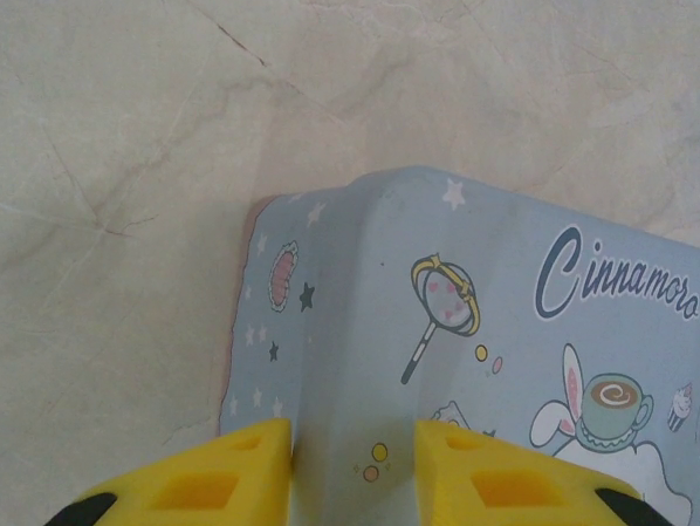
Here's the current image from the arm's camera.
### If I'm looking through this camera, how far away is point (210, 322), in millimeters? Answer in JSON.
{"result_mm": 143}

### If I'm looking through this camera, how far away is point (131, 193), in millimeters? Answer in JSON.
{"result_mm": 130}

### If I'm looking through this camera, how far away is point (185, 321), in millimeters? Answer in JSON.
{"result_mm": 139}

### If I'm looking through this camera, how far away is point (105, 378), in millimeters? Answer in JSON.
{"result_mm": 129}

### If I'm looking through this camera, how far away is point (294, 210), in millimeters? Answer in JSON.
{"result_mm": 120}

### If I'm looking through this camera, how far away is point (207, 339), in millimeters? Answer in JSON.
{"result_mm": 143}

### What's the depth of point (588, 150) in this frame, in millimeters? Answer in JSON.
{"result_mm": 238}

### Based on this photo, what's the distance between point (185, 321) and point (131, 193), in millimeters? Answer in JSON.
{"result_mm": 40}

